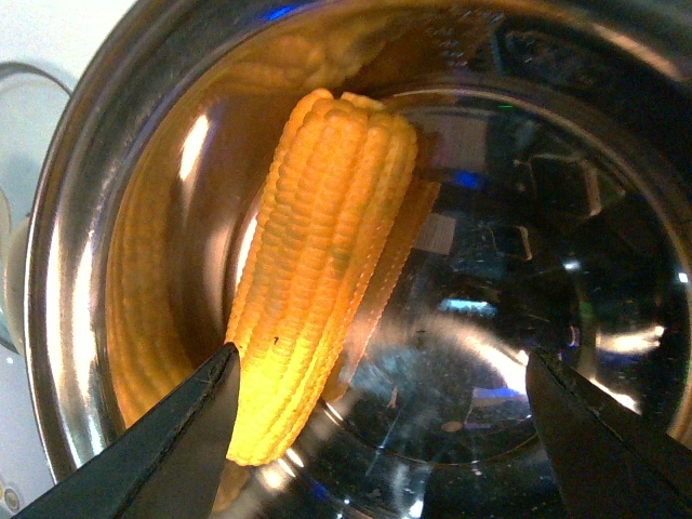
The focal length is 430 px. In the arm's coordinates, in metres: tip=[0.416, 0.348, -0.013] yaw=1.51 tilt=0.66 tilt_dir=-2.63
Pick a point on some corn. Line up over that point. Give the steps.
Corn: at (324, 270)
Spot straight below the gripper: (449, 319)
Error right in the image ≈ -0.036 m
Error up in the image ≈ 0.021 m
Image right, in the arm's axes = (cos(yaw), sin(yaw)) = (cos(1.51), sin(1.51)) = (0.061, 0.998)
Image up, in the arm's axes = (-sin(yaw), cos(yaw)) = (-0.998, 0.061)
Move = error right · image right + error up · image up = -0.036 · (0.061, 0.998) + 0.021 · (-0.998, 0.061) = (-0.023, -0.035) m
New position = tip + move = (0.416, 0.348) + (-0.023, -0.035) = (0.393, 0.313) m
Length of the move = √((-0.023)² + (-0.035)²) = 0.042 m
Lined up to begin with (within 0.02 m)? 0.042 ≥ 0.02, so no
